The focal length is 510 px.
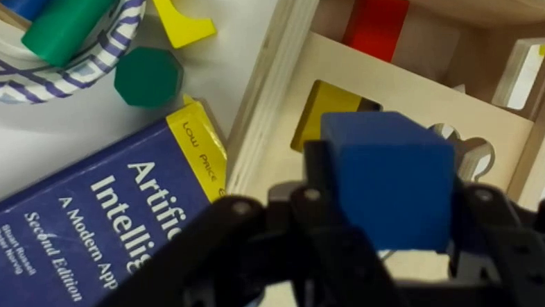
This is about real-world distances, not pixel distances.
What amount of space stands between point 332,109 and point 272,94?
3.7 centimetres

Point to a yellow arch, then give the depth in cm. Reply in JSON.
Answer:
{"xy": [174, 0], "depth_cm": 33.5}

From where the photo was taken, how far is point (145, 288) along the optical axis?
0.096m

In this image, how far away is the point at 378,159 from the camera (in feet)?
0.441

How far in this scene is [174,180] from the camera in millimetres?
311

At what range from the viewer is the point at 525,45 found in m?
0.273

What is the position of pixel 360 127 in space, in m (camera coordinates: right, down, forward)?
(0.027, -0.008, 0.156)

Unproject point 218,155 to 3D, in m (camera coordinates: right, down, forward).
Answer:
(-0.033, 0.001, 0.312)

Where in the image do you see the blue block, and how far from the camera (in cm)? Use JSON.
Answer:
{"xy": [396, 183], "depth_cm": 13.5}

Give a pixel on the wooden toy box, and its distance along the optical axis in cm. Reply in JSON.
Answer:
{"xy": [286, 41], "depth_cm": 21.0}

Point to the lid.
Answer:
(421, 73)

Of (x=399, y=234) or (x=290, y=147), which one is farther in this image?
(x=290, y=147)

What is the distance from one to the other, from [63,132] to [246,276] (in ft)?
0.884

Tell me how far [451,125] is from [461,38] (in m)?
0.129

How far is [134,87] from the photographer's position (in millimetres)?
306

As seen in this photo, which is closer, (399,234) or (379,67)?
(399,234)

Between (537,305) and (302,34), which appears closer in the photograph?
(537,305)

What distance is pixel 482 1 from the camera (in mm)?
256

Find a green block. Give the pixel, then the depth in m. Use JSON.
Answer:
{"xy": [150, 77], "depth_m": 0.305}

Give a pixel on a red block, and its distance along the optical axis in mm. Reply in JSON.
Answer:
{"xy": [377, 23], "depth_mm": 307}

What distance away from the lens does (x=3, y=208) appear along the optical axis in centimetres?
31.1

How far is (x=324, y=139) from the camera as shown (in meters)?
0.164
